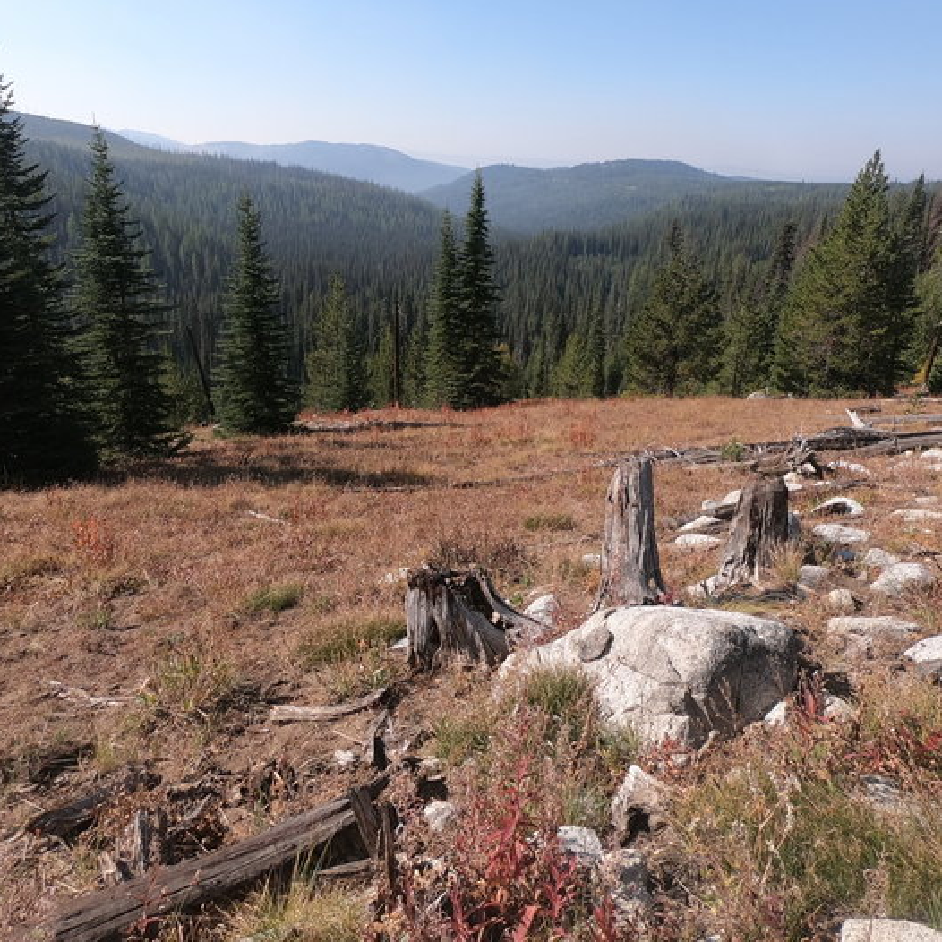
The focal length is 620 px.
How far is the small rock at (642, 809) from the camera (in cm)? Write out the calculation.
Opposite edges: (631, 765), (630, 841)
Actual span ≈ 37.1 cm
Span in the image = sqrt((631 - 630)^2 + (841 - 765)^2) = 76 px
Depth = focal length * actual span / span in the image = 620 * 37.1 / 76 = 302.7 cm
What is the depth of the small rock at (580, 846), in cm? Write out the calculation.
Opposite edges: (557, 828), (603, 857)
Actual span ≈ 24.4 cm
Span in the image = sqrt((603 - 557)^2 + (857 - 828)^2) = 54 px
Depth = focal length * actual span / span in the image = 620 * 24.4 / 54 = 280.1 cm
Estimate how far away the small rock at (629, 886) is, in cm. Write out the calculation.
Opposite edges: (623, 848), (637, 934)
Actual span ≈ 34.2 cm
Span in the image = sqrt((637 - 623)^2 + (934 - 848)^2) = 87 px
Depth = focal length * actual span / span in the image = 620 * 34.2 / 87 = 243.7 cm
